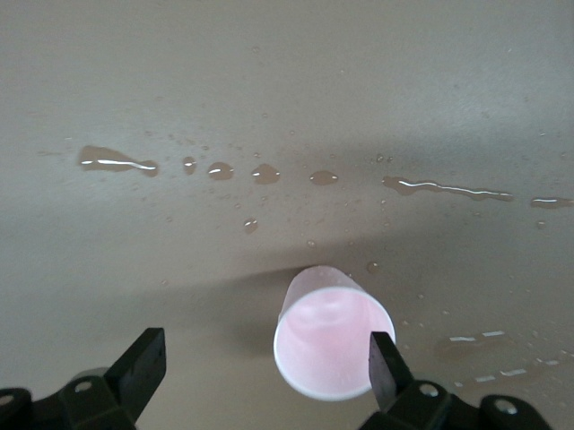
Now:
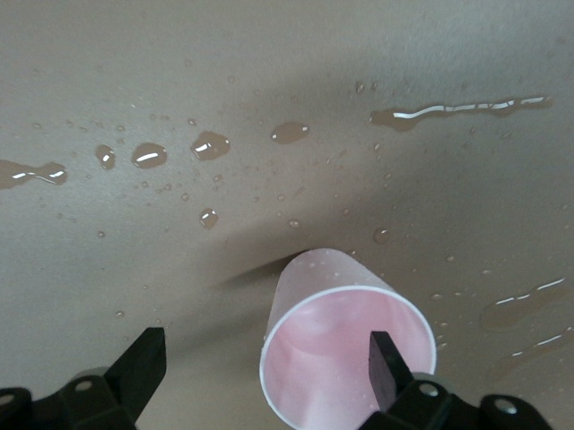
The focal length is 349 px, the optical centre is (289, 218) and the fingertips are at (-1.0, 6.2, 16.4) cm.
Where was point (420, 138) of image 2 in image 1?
[415, 202]
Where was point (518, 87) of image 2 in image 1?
[491, 182]
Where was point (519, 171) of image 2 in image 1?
[482, 242]
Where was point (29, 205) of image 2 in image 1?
[124, 186]
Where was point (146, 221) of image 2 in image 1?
[204, 217]
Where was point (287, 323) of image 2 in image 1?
[295, 313]
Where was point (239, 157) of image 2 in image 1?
[284, 187]
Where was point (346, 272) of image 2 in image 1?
[345, 283]
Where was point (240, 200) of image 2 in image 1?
[277, 217]
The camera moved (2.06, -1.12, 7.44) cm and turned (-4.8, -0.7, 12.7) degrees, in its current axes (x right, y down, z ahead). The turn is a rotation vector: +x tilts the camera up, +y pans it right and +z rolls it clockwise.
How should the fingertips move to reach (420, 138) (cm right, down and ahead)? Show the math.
Match in image 1: (415, 202)
Lens distortion: small
Corrected for the turn = (415, 202) rotated by (4.8, 0.7, -12.7) degrees = (411, 144)
Disparity in x = 411 - 420 = -9 px, too small to triangulate
Depth ≈ 21.1 cm
Right of the camera = (x - centre x) · depth / focal length = (420 - 289) · 21.1 / 349 = 7.9 cm
Down from the camera = (y - centre y) · depth / focal length = (138 - 218) · 21.1 / 349 = -4.8 cm
From the fingertips = (right, down, depth) - fingertips = (7.9, -4.8, 21.1) - (-1.0, 6.2, 16.4) = (8.9, -11.0, 4.7) cm
Between the fingers? no
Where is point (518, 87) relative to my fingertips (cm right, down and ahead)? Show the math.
Match in image 1: (491, 182)
Lens distortion: small
Corrected for the turn = (491, 182) rotated by (4.8, 0.7, -12.7) degrees = (484, 107)
Disparity in x = 484 - 518 = -34 px
Pixels from centre = 484 - 289 = 195 px
Depth = (focal length · move right - pixels from centre · move ahead) / disparity = (349 · 2.06 - 195 · 7.44) / (-34) = (718.94 - 1450.8) / (-34) = -731.86 / (-34) = 21.5 cm
Right of the camera ≈ 14.3 cm
Down from the camera ≈ -8.2 cm
From the fingertips = (right, down, depth) - fingertips = (14.3, -8.2, 21.5) - (-1.0, 6.2, 16.4) = (15.3, -14.4, 5.1) cm
Between the fingers? no
